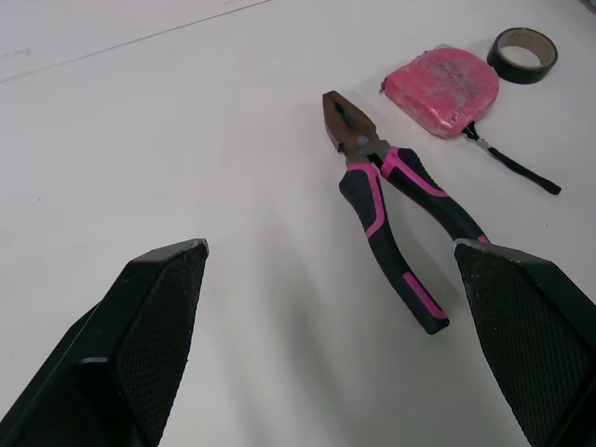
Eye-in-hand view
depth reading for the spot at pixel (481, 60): 23.6 centimetres
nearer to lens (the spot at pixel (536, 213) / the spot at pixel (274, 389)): the spot at pixel (274, 389)
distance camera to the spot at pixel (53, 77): 27.0 centimetres
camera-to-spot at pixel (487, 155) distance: 22.4 centimetres
